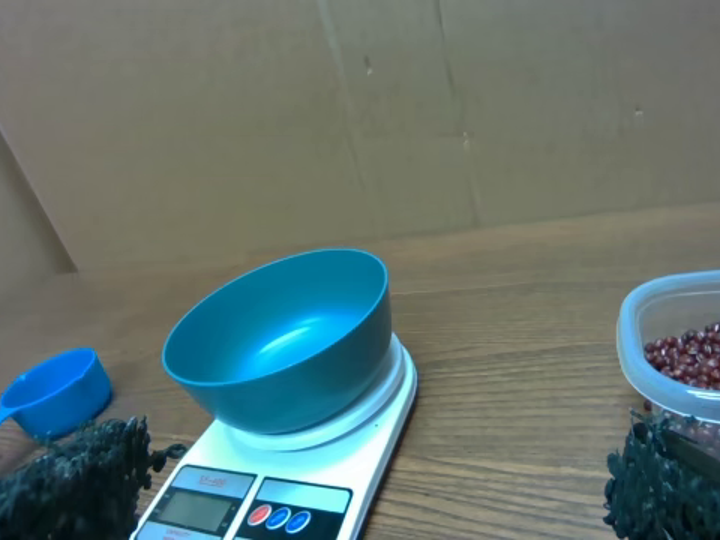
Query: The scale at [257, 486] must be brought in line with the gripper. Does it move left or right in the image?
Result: right
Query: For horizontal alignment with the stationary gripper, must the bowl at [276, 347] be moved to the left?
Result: No.
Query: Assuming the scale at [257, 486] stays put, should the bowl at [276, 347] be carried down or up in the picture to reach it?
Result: down
